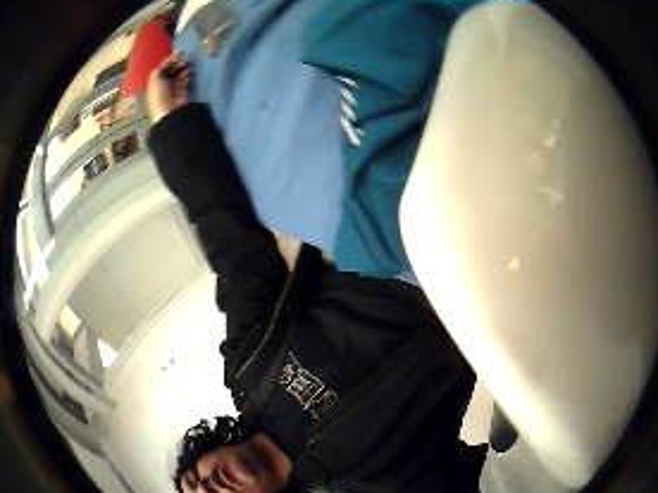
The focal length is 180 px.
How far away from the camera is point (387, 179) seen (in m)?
0.13

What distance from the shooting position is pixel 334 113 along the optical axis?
143 mm

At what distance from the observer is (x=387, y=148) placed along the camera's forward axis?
0.12 metres

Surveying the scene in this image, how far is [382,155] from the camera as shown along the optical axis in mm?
123

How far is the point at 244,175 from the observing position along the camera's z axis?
25.4cm

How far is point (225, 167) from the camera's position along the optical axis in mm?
249

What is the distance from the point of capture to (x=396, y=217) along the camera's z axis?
15.0cm

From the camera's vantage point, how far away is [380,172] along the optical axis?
0.434ft

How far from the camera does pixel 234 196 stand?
266 millimetres
